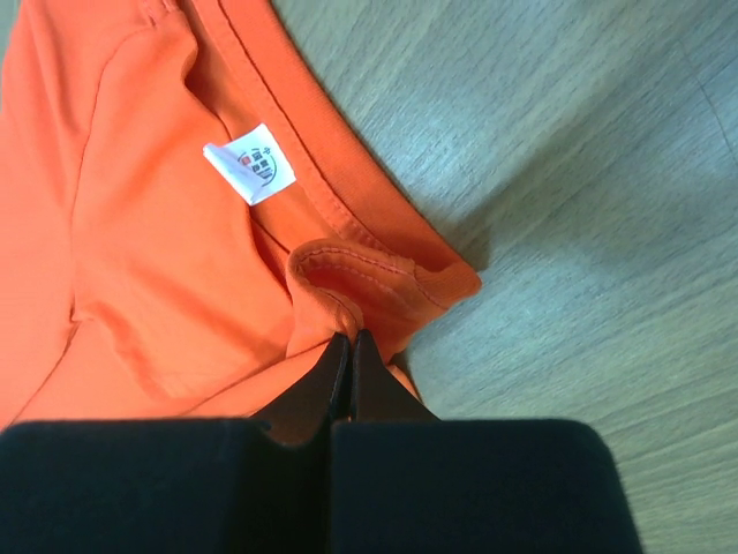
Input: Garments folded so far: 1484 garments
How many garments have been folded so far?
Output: So far, 1484 garments have been folded.
Input: Range to the spot at (149, 373)? Answer in m.
Output: Roughly 0.288 m from the viewpoint.
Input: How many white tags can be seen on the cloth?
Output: Just one
Input: How do the spot at (90, 293) and the white neck label at (249, 163) compare, which is closer to the camera?
Output: the white neck label at (249, 163)
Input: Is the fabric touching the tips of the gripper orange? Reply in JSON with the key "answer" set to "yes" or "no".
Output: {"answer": "yes"}
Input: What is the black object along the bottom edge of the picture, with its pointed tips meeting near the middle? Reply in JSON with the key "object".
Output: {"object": "gripper"}
Input: distance from camera to the spot at (204, 257)? Answer in m.
Output: Estimated at 0.214 m.
